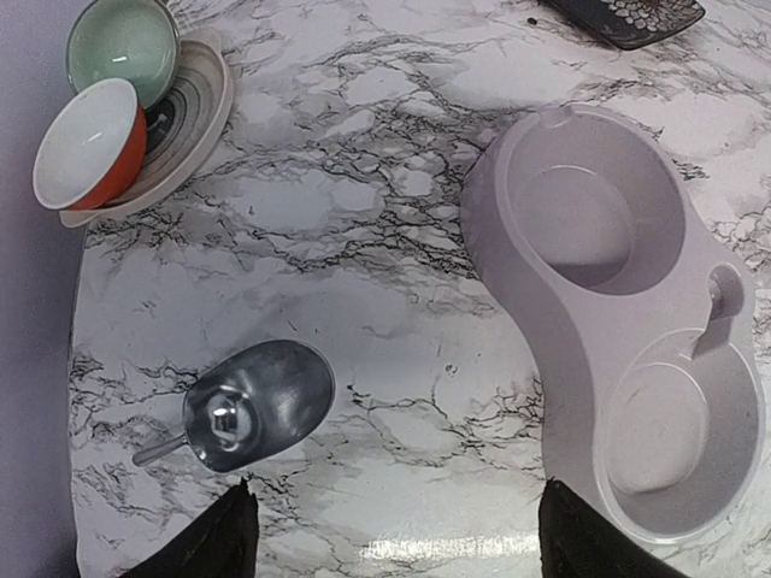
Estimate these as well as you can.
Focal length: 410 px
jaw tips to the bowl seen at [92, 149] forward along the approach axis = 8.8 inches
pre-approach fingertip alignment for the bowl seen at [92, 149] = 9.9 inches left and 3.6 inches up
